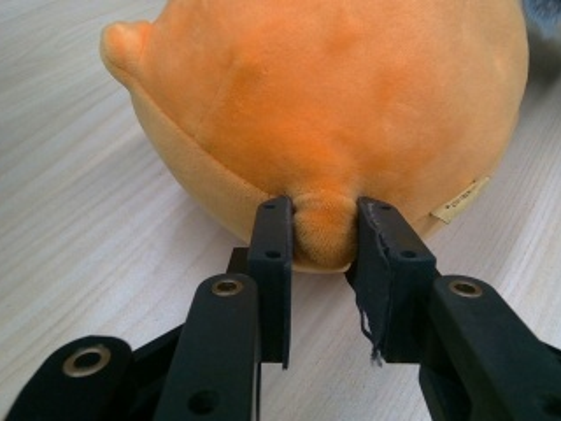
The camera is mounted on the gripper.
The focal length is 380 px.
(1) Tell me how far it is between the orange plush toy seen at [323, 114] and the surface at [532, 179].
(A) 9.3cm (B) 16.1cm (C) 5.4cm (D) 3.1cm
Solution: (B)
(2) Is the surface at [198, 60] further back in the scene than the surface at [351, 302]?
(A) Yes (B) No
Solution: (B)
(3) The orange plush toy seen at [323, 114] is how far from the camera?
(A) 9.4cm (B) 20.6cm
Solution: (A)
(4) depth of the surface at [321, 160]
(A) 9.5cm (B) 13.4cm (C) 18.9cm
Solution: (A)
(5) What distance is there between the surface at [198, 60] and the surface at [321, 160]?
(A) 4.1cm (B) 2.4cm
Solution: (A)
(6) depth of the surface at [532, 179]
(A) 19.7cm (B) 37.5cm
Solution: (A)
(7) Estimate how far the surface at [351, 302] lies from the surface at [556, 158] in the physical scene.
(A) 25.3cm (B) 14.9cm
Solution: (B)
